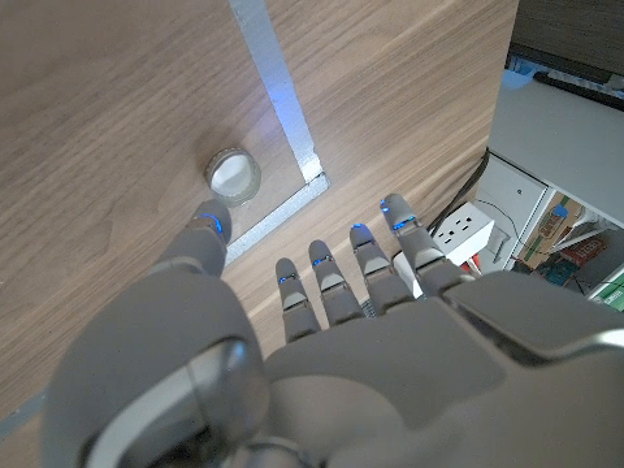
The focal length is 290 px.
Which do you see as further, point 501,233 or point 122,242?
point 501,233

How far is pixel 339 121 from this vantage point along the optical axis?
0.779ft

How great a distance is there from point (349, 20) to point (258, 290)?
0.774 ft

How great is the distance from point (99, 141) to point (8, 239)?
0.080 metres

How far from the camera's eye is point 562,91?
4.825 ft

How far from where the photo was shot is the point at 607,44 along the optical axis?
127.8 cm

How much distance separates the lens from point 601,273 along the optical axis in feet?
5.534

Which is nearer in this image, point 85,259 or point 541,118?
point 85,259

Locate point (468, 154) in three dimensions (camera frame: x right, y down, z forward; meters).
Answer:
(0.190, -0.089, 0.369)

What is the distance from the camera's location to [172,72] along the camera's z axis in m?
0.159

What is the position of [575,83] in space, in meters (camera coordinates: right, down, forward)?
(1.196, -0.626, 1.425)

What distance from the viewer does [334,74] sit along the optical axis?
21.1cm

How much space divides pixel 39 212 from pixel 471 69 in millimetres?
353

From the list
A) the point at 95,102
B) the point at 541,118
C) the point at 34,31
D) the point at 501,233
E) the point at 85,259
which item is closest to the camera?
the point at 34,31

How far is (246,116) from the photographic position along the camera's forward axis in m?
0.195

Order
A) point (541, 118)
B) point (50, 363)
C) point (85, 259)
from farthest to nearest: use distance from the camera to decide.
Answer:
point (541, 118) > point (50, 363) > point (85, 259)

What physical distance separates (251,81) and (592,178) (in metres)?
1.510

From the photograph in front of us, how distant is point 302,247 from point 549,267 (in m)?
2.095

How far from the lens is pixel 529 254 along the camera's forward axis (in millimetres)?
1542

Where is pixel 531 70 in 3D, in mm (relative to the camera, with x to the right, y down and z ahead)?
(1115, -764, 1587)

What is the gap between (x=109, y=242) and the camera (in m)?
0.195

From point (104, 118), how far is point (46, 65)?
0.029 meters

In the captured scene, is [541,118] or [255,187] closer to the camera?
[255,187]
